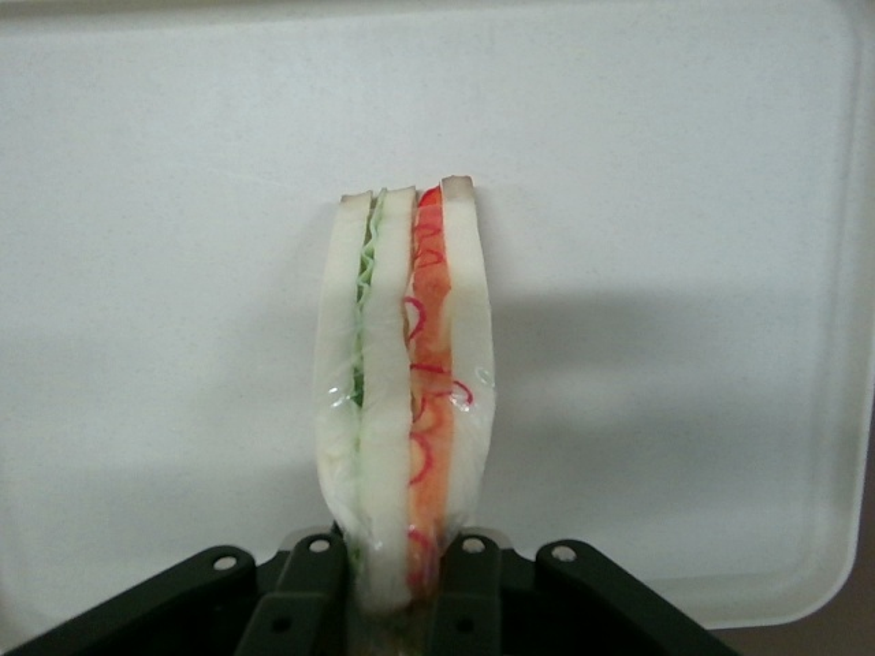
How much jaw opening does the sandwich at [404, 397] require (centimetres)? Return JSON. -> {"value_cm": 4.6}
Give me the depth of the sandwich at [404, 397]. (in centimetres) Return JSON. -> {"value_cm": 13.1}
